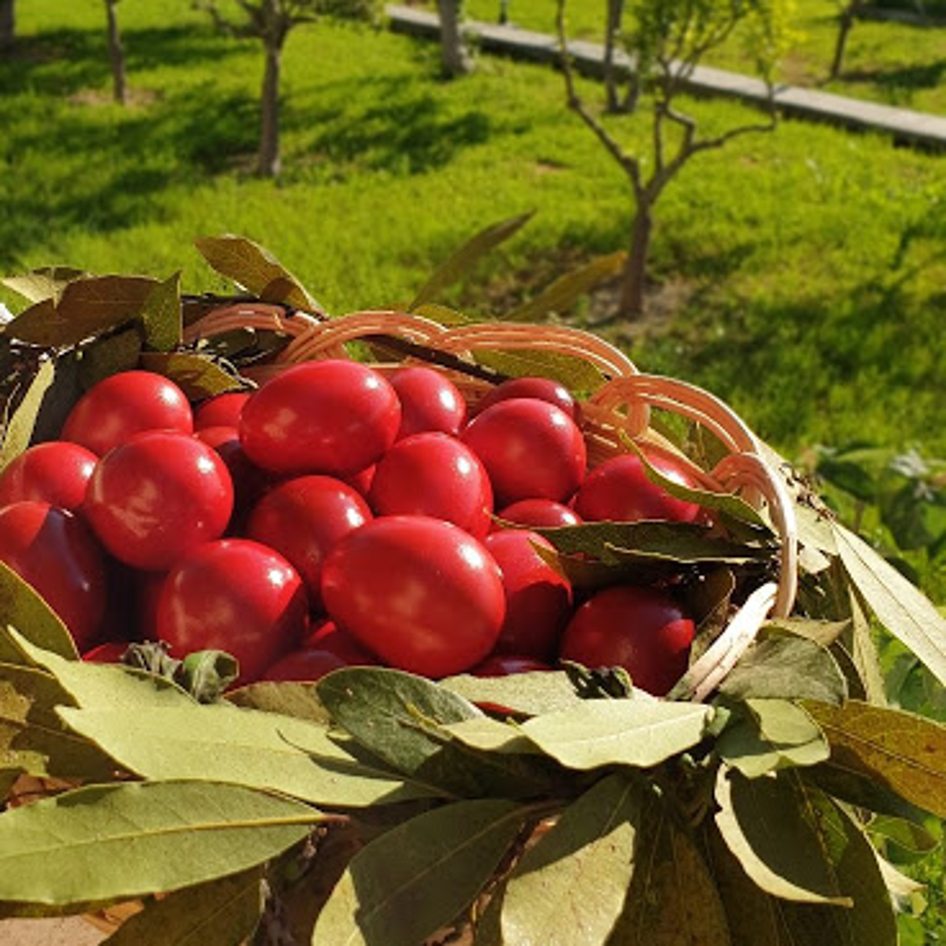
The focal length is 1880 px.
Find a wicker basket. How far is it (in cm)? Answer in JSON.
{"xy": [600, 433], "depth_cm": 67.3}
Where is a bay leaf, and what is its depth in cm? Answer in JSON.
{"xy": [122, 844], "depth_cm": 49.6}
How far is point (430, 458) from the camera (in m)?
0.623
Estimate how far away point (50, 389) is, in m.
0.656
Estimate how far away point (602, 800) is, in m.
0.517
